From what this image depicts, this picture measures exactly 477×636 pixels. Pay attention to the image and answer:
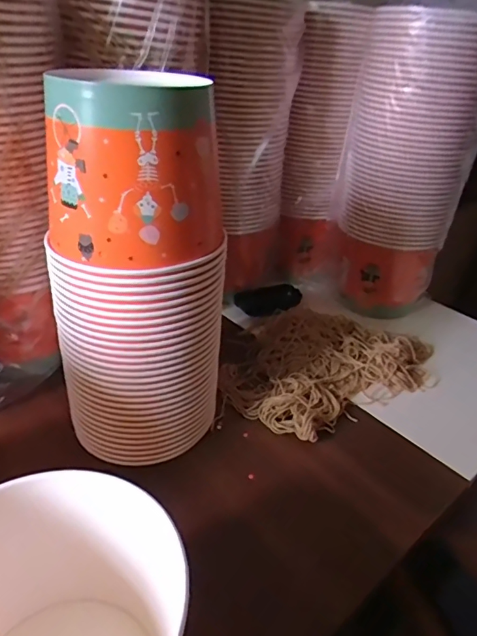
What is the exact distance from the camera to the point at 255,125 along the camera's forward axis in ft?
2.085

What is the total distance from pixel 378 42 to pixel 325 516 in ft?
2.046

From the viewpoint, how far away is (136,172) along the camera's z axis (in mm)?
343

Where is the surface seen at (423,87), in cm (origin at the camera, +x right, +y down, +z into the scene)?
(25.0, -31.0, 62.9)

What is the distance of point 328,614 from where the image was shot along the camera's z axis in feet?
1.284

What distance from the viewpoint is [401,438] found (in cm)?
55.7

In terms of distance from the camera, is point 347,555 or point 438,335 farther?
point 438,335

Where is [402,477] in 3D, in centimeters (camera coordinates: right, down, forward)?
(17.8, 17.3, 50.6)

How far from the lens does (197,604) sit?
408 mm

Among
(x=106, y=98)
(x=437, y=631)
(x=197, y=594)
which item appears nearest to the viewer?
(x=106, y=98)

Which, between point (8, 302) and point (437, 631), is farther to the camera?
point (437, 631)

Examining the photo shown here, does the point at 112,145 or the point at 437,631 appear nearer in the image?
the point at 112,145

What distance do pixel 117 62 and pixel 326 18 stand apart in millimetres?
339

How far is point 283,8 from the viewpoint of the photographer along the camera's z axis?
1.802 feet

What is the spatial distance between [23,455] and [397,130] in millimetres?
632

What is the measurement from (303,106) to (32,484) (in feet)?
2.158

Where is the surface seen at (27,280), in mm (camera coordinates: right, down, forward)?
(-231, -41, 511)

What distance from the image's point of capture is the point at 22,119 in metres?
0.440

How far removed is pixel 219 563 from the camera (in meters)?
0.423

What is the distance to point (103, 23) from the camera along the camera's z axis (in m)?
0.464

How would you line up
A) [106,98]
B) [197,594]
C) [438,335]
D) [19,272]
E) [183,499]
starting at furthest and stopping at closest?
[438,335], [19,272], [183,499], [197,594], [106,98]

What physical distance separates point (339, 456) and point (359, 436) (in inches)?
1.79

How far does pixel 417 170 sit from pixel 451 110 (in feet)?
0.290
